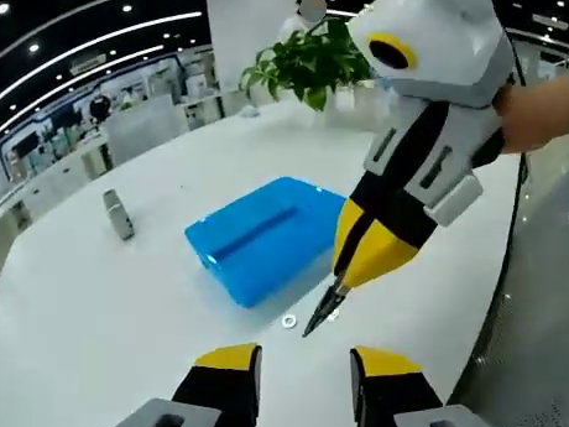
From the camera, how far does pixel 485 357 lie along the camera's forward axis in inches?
6.06

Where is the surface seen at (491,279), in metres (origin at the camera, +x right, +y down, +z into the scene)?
(0.231, 0.074, 0.220)

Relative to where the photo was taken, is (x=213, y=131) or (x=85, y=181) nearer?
(x=213, y=131)

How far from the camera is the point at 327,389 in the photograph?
17.7 cm

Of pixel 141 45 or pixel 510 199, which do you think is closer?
pixel 510 199

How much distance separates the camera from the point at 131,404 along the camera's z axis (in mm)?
174

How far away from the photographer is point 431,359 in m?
0.174

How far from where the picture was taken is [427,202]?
0.114 m

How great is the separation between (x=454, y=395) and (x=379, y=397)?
0.155m

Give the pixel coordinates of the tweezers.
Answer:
[322,308]

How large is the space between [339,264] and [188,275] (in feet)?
0.760

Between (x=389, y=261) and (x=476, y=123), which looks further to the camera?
(x=389, y=261)

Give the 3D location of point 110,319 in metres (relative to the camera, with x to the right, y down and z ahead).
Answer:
(-0.232, 0.136, 0.268)

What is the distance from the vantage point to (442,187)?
0.109 m

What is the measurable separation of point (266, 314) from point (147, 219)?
34.0 cm

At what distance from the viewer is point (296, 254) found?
0.277 meters

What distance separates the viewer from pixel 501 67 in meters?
0.076

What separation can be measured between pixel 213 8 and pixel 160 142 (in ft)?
7.034
